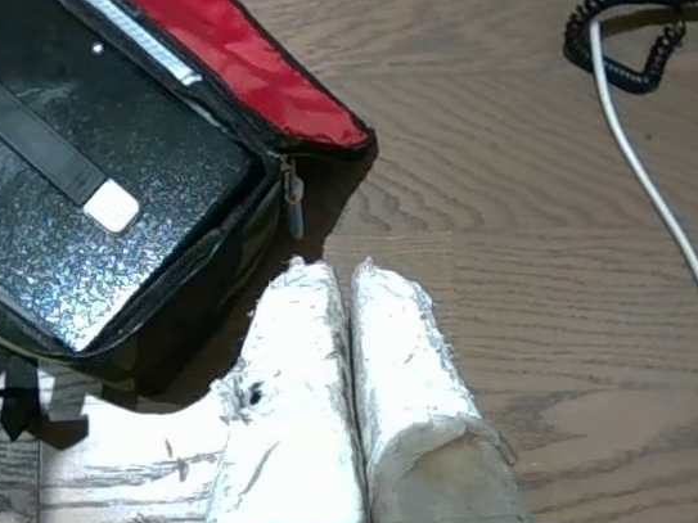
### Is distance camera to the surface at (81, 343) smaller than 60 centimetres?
Yes

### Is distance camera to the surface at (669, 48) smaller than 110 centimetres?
Yes

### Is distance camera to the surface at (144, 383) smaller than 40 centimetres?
No

